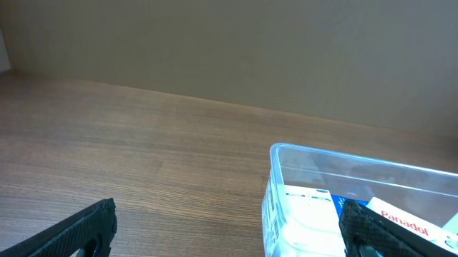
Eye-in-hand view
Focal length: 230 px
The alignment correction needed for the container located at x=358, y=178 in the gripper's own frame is 7 inches to the right and 5 inches down.
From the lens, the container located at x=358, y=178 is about 13 inches away.
